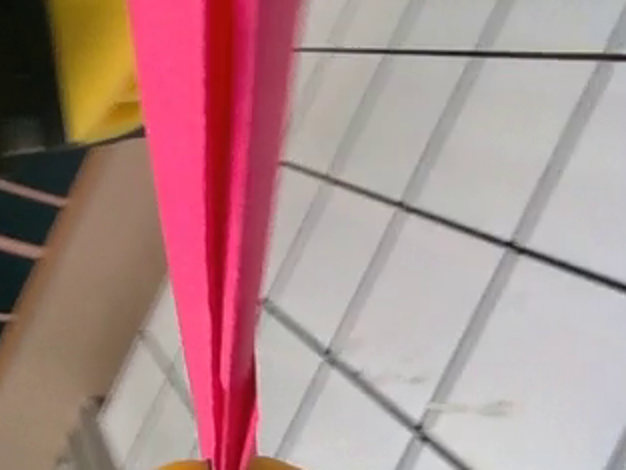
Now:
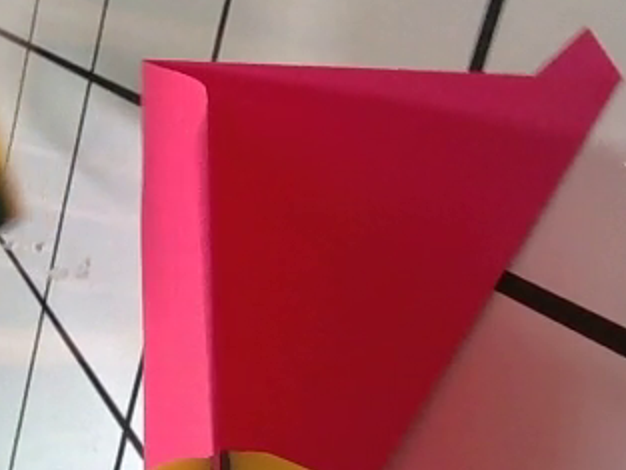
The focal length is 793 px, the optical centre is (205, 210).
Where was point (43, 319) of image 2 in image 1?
[415, 444]
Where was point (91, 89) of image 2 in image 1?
[514, 260]
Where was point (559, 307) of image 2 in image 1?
out of view
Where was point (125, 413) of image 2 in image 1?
out of view
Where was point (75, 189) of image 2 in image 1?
[479, 337]
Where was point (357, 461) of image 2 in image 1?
out of view
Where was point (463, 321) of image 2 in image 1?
out of view
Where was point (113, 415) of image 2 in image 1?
out of view
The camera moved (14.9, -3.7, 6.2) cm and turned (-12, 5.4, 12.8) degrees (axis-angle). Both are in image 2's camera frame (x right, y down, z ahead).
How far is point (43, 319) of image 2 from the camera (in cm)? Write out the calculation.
Same point in image 1: (415, 444)
Lens distortion: small
With the camera's turn undone = (415, 444) rotated by (12, -5.4, -12.8) degrees = (358, 229)
Shift in x = 358 - 43 = 315 px
Pixels from centre = 358 - 205 = 153 px
Depth = (focal length * move right - pixels from centre * move ahead) / shift = (793 * 14.9 - 153 * 6.2) / 315 = (11815.7 - 948.6) / 315 = 10867.1 / 315 = 34.5 cm
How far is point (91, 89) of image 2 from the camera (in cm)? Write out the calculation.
Same point in image 1: (514, 260)
Lens distortion: small
With the camera's turn undone = (514, 260) rotated by (12, -5.4, -12.8) degrees = (420, 34)
Shift in x = 420 - 91 = 329 px
Pixels from centre = 420 - 205 = 215 px
Depth = (focal length * move right - pixels from centre * move ahead) / shift = (793 * 14.9 - 215 * 6.2) / 329 = (11815.7 - 1333) / 329 = 10482.7 / 329 = 31.9 cm
